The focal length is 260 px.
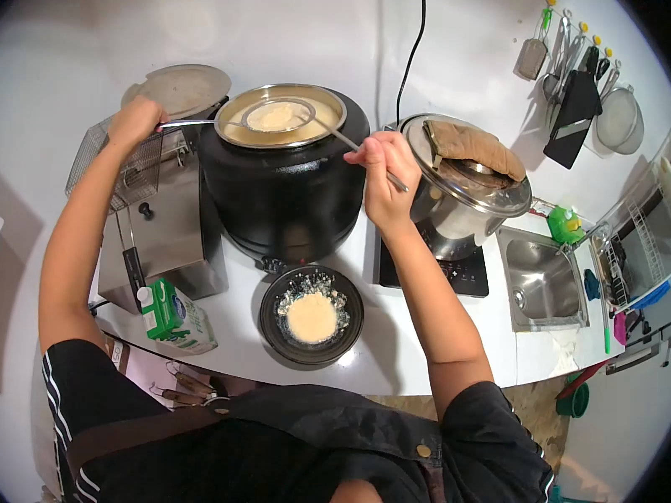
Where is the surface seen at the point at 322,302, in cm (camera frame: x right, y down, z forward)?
(-2.7, 10.8, 53.2)

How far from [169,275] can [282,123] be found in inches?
14.89

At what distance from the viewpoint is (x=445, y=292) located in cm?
29.9

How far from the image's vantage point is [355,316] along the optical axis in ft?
1.604

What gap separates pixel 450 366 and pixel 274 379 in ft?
1.189

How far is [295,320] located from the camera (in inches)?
19.96

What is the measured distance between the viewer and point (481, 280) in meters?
0.537

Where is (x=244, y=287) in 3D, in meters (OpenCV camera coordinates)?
(-0.204, 0.081, 0.552)

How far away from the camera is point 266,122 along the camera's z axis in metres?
0.355

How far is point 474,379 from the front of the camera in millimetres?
245

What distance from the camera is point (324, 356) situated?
0.444m

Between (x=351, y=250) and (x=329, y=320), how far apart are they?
188mm

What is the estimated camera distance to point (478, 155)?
0.391m

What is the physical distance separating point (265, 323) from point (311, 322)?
0.097 meters

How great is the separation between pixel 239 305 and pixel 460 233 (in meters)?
0.485

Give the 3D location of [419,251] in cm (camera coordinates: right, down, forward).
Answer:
(10.0, 0.0, 29.4)

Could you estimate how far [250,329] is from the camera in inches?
19.97
